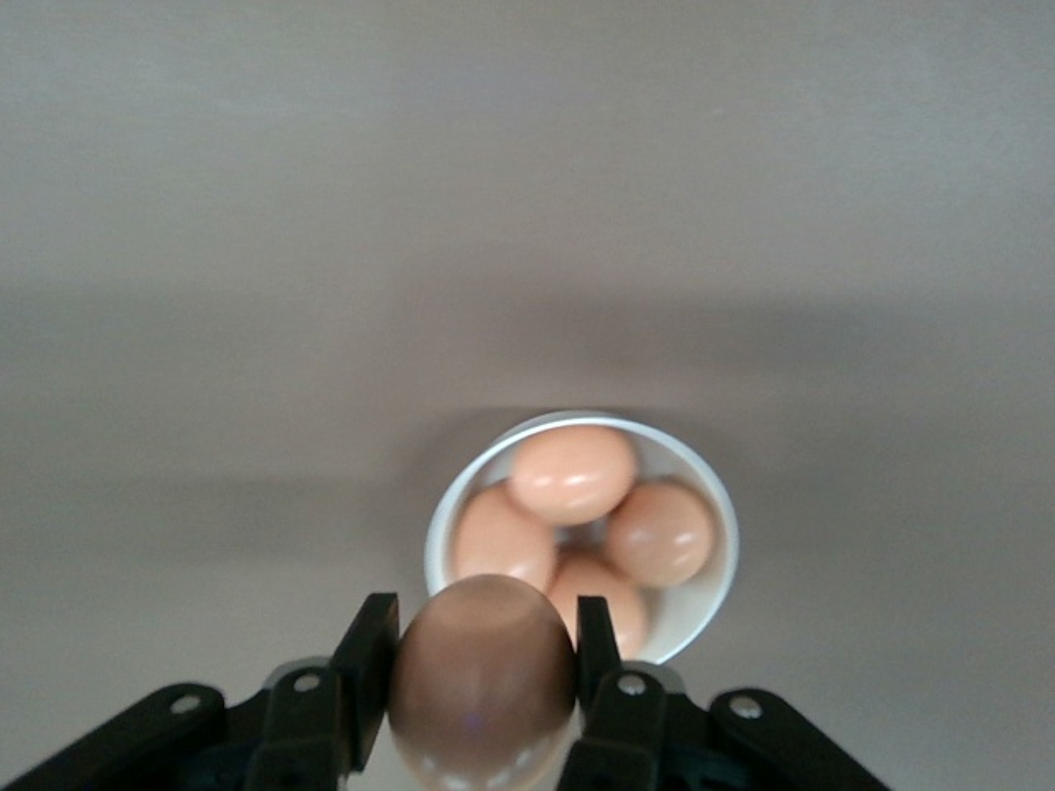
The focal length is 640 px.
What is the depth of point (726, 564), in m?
0.256
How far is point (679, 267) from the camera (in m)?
0.262
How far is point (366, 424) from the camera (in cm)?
27.7
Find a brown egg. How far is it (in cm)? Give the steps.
Position in the image: (485, 678)
Opposite edges: (393, 734), (560, 619)
Size in the image = √((560 - 393)² + (734 - 619)²) = 203 px
Physical size ≈ 4.5 cm
Distance from the camera = focal length × physical size / size in the image = 640 × 4.5 / 203 = 14.2 cm
